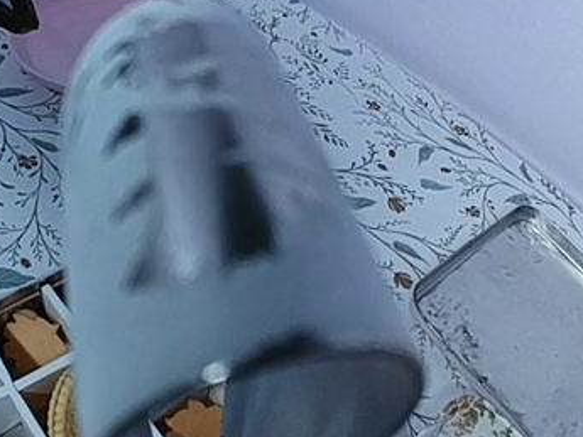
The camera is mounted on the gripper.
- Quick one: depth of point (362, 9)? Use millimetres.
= 627
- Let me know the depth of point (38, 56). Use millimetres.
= 475
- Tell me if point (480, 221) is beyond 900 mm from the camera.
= No
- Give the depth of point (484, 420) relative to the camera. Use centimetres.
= 34.3
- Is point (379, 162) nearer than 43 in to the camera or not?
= Yes
